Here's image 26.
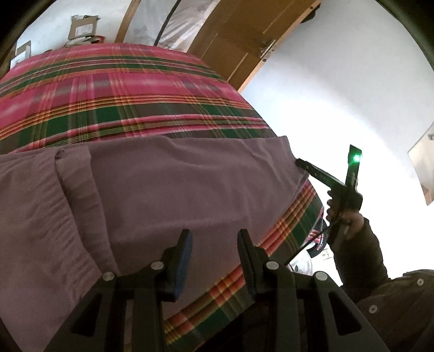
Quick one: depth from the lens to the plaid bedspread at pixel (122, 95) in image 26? 20.9 cm.
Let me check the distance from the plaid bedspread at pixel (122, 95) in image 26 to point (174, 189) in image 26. 19.5 cm.
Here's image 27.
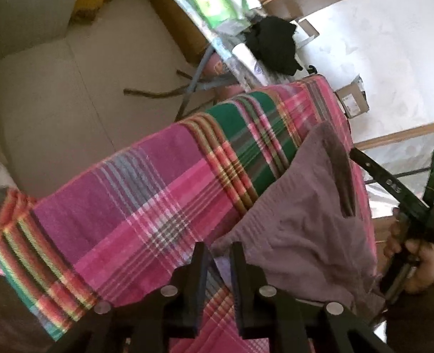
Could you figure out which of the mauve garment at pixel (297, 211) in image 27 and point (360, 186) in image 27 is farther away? Point (360, 186) in image 27.
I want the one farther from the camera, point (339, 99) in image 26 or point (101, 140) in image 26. Point (339, 99) in image 26.
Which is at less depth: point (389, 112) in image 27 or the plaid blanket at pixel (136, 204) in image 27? The plaid blanket at pixel (136, 204) in image 27.
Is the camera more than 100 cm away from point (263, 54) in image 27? No.
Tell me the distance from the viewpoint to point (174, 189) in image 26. 16.8 cm.
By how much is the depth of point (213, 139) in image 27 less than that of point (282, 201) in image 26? 8.5 cm.
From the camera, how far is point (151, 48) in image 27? 101.8 cm.
